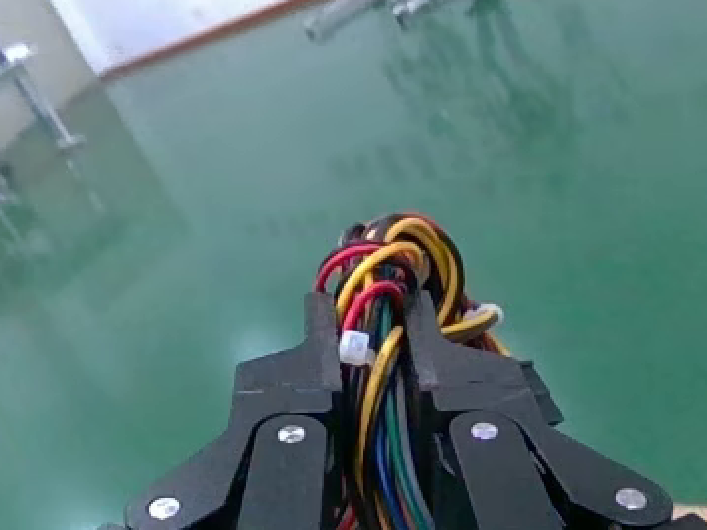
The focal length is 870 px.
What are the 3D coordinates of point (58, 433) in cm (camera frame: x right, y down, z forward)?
(-108.3, 62.0, 309.0)

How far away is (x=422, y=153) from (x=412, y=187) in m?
0.297

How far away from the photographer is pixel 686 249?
2351 mm

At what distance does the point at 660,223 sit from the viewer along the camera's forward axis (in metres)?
2.510

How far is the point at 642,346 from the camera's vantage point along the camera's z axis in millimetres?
2108

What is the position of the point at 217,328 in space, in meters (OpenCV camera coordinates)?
(-0.514, 0.241, 3.225)

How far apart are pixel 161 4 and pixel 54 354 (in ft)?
15.267

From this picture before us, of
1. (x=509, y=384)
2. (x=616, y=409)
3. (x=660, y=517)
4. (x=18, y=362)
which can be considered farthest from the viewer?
(x=18, y=362)

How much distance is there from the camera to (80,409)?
316.6 cm

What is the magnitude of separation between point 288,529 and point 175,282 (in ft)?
12.106

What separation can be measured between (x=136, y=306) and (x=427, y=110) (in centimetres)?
159.9

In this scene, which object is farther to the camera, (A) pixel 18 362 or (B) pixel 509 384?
(A) pixel 18 362

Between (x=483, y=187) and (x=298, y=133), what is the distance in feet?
5.312

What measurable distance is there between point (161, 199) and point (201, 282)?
1176 millimetres

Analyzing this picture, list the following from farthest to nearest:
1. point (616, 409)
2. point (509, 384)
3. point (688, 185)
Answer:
point (688, 185), point (616, 409), point (509, 384)

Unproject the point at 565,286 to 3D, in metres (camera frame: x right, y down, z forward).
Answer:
(0.587, 0.064, 2.450)

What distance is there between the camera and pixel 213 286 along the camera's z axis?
3.519 metres

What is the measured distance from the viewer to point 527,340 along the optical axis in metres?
2.326

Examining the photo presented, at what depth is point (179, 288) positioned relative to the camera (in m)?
3.635

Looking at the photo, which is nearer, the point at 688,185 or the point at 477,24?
the point at 688,185

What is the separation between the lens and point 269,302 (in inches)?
126.18

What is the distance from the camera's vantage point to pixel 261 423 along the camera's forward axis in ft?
0.412

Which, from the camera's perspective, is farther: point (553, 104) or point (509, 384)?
point (553, 104)
